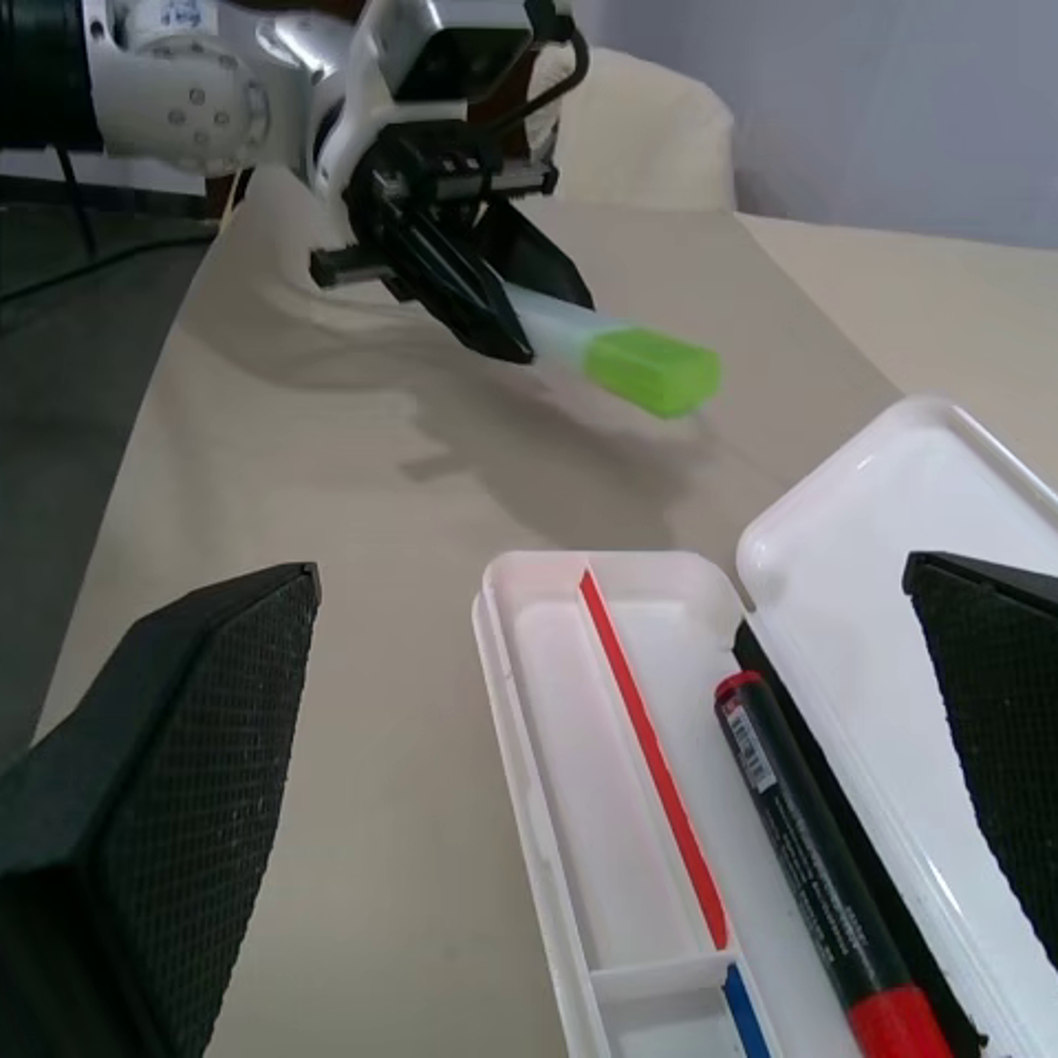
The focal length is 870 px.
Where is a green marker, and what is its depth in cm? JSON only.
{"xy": [668, 375], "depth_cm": 25.7}
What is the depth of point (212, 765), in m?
0.071
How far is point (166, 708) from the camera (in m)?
0.065
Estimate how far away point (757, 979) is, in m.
0.205
